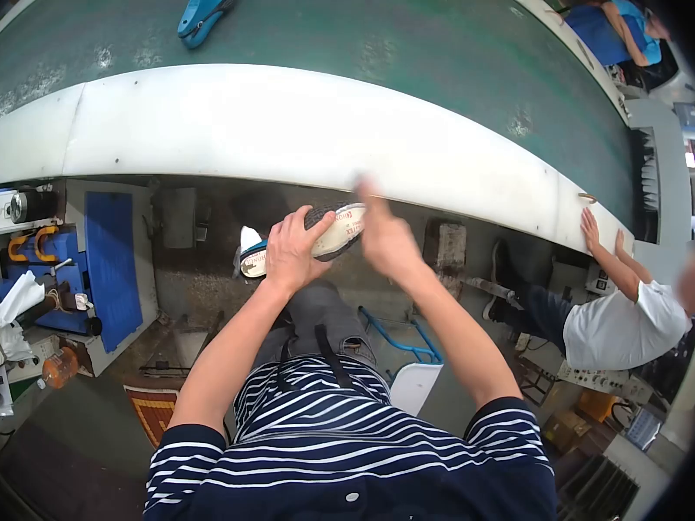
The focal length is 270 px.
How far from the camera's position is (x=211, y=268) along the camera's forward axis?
3.817 ft

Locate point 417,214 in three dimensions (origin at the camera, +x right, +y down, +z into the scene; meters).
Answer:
(0.393, -0.253, 1.446)

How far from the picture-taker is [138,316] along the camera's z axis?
33.61 inches

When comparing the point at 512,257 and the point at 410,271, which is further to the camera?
the point at 512,257

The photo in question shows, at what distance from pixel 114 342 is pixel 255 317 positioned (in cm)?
78.9

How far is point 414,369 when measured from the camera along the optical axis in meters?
0.983

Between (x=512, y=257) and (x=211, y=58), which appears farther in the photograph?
(x=512, y=257)

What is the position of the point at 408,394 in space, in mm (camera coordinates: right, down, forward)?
(266, 560, 1003)

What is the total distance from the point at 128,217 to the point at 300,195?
2.616 feet

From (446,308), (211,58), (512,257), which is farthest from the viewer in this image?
(512,257)

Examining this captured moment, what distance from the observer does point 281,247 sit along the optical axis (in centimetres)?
42.1

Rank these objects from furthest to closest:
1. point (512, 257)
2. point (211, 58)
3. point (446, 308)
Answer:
point (512, 257) → point (211, 58) → point (446, 308)

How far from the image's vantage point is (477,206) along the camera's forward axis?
1.944 feet

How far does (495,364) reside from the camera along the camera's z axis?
0.326m

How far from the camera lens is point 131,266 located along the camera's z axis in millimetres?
825

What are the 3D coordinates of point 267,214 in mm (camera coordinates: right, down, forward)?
(-370, -217, 1201)

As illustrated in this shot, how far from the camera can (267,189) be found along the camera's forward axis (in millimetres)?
1171

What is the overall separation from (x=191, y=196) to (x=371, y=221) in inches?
35.09

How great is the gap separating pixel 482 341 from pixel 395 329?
1.061 metres

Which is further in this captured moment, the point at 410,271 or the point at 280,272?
the point at 280,272

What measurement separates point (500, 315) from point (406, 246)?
1512 mm

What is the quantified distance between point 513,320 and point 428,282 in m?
1.466

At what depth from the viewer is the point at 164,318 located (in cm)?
109.1
